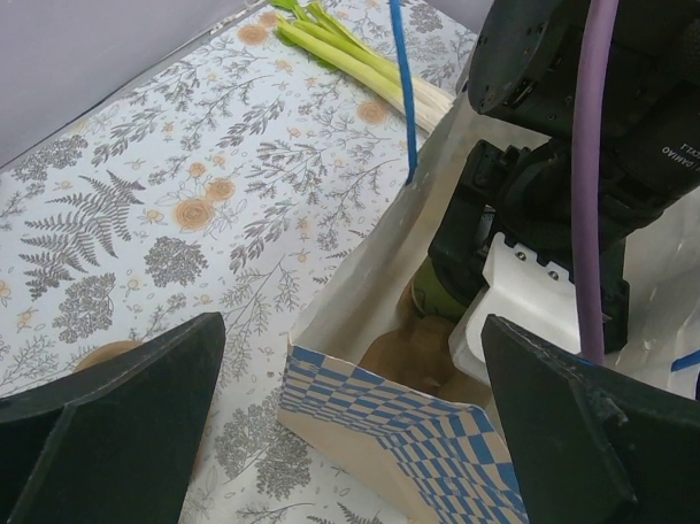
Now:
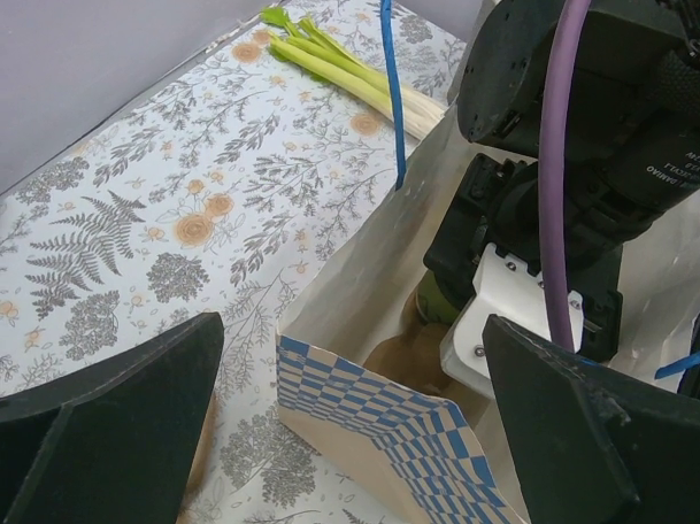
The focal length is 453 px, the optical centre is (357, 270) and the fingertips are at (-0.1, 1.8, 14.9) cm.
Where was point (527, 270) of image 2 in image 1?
[536, 260]
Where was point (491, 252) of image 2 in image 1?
[500, 241]
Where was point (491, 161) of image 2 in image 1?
[493, 148]
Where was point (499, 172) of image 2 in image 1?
[502, 160]
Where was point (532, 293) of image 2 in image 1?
[543, 283]
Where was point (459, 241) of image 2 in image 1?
[463, 231]
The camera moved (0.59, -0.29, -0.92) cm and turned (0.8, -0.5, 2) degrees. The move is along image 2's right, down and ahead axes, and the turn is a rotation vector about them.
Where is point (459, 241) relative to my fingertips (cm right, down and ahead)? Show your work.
In image 1: (463, 231)
Lens distortion: small
Without the rotation = (463, 231) rotated by (-0.8, 0.5, -2) degrees = (466, 234)
Disparity in x = 466 - 459 = 7 px, too small to triangulate
Depth by eye ≈ 26.8 cm
Right of the camera = (x - centre x) · depth / focal length = (459 - 357) · 26.8 / 453 = 6.0 cm
Down from the camera = (y - centre y) · depth / focal length = (241 - 270) · 26.8 / 453 = -1.7 cm
Offset = (right, down, depth) - fingertips = (6.0, -1.7, 26.8) - (-0.1, 1.8, 14.9) = (6.1, -3.5, 11.9) cm
Between the fingers? no
